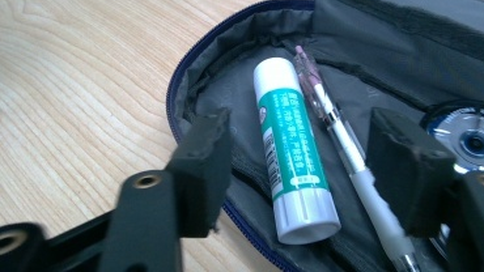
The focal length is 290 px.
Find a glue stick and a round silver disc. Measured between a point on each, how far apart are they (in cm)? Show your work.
Glue stick: pixel (292, 154), depth ≈ 12.3 cm
Round silver disc: pixel (476, 140), depth ≈ 13.0 cm
Difference across the image ≈ 8.5 cm
Depth difference = 13.0 - 12.3 = 0.7 cm
Total distance = √(difference across the image² + depth difference²) = √(8.5² + 0.7²) = 8.5 cm
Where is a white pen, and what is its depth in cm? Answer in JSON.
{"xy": [347, 154], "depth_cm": 14.2}
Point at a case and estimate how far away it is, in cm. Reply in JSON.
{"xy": [417, 30], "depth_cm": 14.7}
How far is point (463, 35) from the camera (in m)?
0.133
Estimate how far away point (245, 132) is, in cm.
15.6
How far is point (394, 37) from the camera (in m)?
0.158
